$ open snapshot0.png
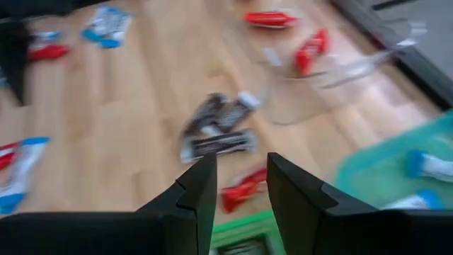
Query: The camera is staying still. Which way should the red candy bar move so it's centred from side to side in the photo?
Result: left
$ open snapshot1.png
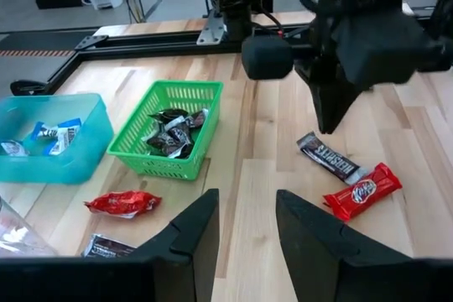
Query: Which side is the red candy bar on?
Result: right
